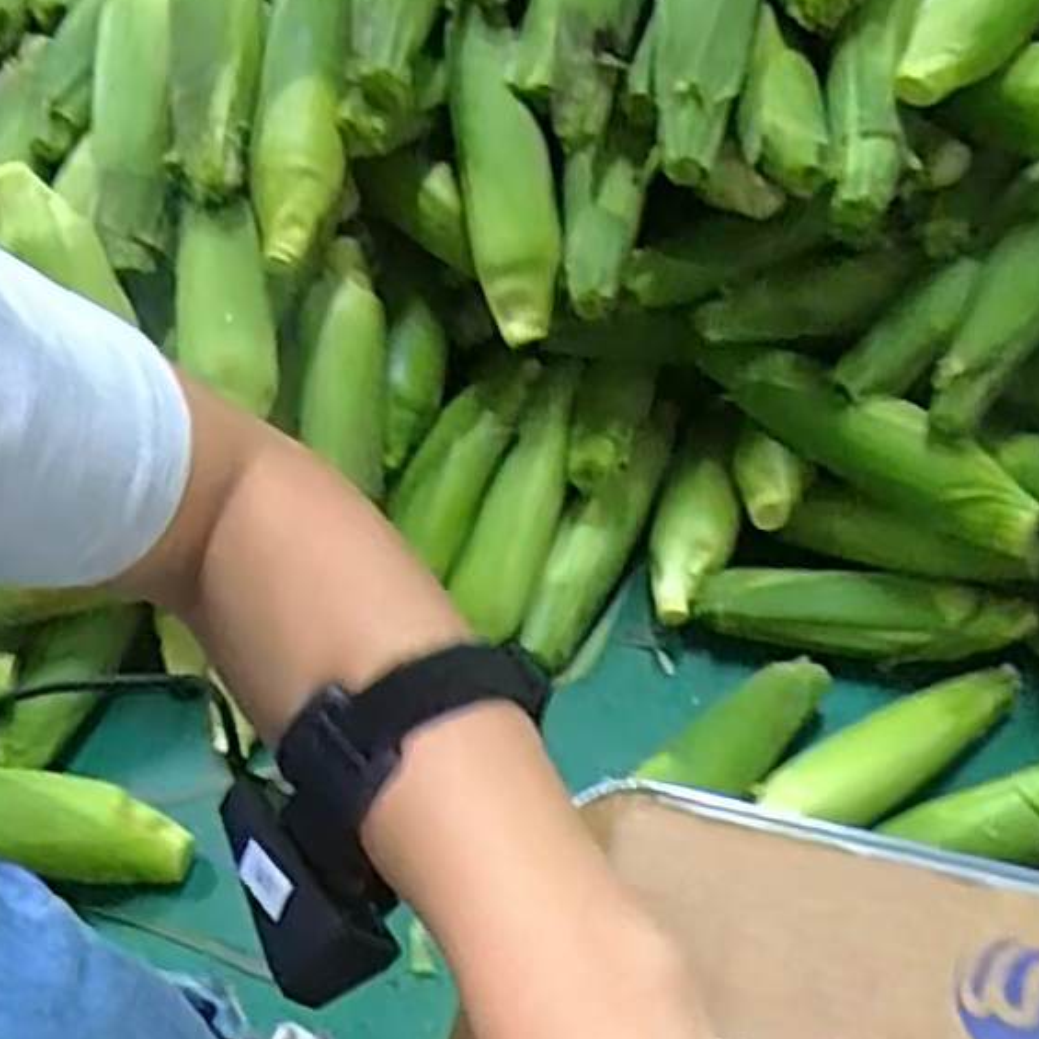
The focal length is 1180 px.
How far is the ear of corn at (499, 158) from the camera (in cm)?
71.8
